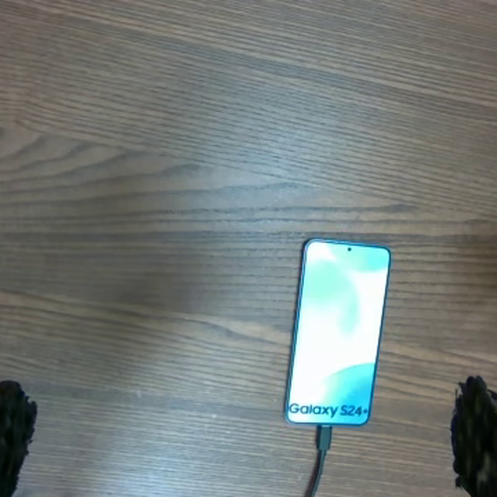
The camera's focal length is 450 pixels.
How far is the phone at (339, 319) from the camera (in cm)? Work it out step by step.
Real span ≈ 15.8 cm
Endpoints: (327, 424), (349, 241)
Span in the image = sqrt((349 - 327)^2 + (424 - 241)^2) = 184 px
Distance from the camera = focal length * real span / span in the image = 450 * 15.8 / 184 = 38.6 cm
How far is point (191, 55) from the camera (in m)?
0.35
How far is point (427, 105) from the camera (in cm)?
37.9
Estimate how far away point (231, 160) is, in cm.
36.0
